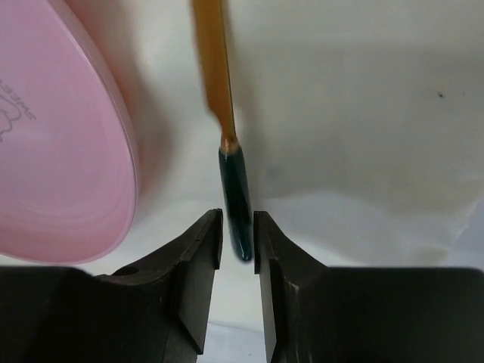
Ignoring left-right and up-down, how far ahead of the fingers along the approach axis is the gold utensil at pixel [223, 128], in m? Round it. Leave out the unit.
0.02
